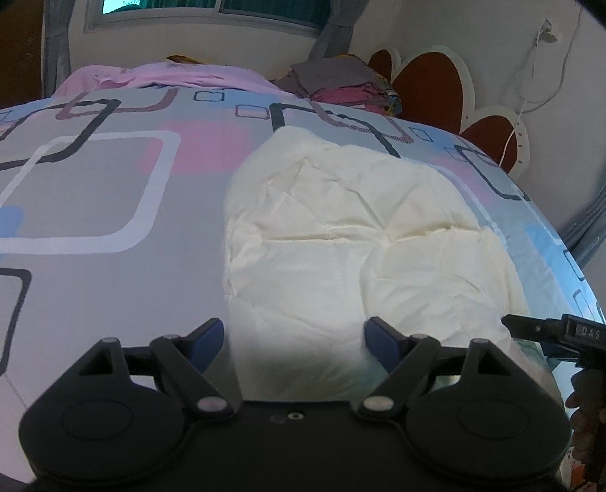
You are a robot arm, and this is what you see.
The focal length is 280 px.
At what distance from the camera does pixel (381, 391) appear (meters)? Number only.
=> 0.065
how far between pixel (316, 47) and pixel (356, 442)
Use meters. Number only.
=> 2.087
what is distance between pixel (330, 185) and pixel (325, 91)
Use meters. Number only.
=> 1.345
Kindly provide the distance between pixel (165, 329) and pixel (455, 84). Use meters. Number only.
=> 1.568
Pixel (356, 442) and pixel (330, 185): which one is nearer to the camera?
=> pixel (356, 442)
